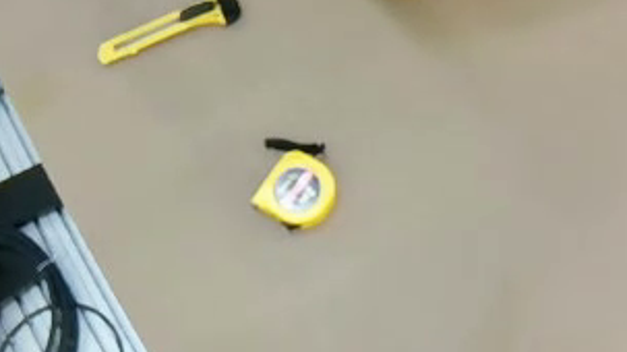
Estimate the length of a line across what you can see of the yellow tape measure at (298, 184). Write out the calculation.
True size: about 5.9 cm
Opposite edges: (267, 177), (335, 194)
Apparent size = sqrt((335 - 267)^2 + (194 - 177)^2) = 70 px
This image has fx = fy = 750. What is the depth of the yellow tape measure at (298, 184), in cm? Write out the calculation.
Depth = focal length * true size / apparent size = 750 * 5.9 / 70 = 63.2 cm
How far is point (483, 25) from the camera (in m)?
0.67
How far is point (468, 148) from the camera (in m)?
0.63
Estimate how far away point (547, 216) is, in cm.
60.1
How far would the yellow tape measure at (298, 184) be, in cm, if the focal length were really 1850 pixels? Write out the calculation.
Depth = focal length * true size / apparent size = 1850 * 5.9 / 70 = 155.9 cm
